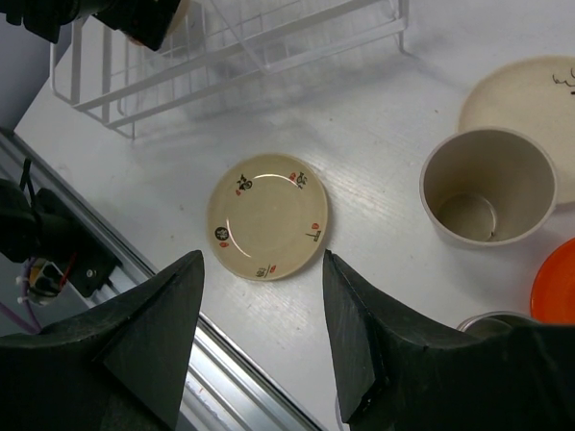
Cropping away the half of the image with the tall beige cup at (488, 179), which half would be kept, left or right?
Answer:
left
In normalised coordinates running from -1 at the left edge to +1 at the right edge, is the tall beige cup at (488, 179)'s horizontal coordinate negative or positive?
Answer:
positive
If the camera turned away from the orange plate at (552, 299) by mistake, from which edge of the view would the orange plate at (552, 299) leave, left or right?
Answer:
right
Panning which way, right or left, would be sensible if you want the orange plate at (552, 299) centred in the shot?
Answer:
right
